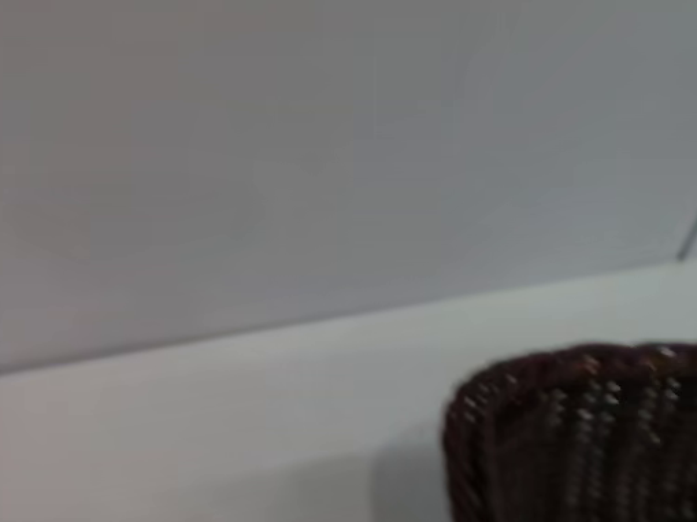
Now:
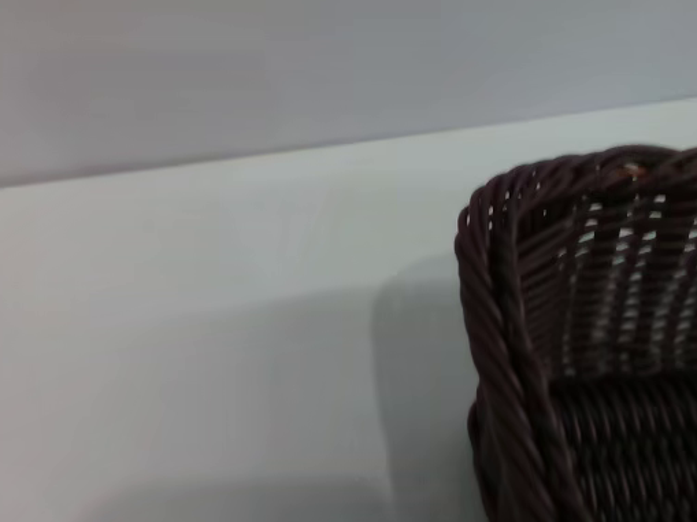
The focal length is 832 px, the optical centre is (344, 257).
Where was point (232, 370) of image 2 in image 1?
out of view
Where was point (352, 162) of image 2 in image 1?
[347, 331]
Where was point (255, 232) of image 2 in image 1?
[260, 400]
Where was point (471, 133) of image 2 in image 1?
[454, 302]
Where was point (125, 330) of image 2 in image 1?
[142, 499]
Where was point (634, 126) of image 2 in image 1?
[600, 294]
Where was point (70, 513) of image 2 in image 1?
out of view
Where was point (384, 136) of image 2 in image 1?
[375, 306]
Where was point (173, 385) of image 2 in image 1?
out of view
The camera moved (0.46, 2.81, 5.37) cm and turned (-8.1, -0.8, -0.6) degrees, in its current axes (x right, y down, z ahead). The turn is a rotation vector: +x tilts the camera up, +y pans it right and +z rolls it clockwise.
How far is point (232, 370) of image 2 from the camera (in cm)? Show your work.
Same point in image 1: out of view, so can't triangulate
Estimated depth ≈ 40.5 cm
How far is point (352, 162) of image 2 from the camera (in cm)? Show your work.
Same point in image 1: (347, 331)
Lens distortion: small
With the camera's turn undone = (347, 331) rotated by (8.1, 0.8, 0.6) degrees = (358, 213)
Disparity in y = 213 − 162 = 51 px
Pixels from centre = 213 − 257 = -44 px
Depth = (focal length × move down − pixels from centre × move ahead) ÷ disparity = (832 × 2.81 − (-44) × 5.37) ÷ 51 = (2337.92 − (-236.28)) ÷ 51 = 2574.2 ÷ 51 = 50.5 cm
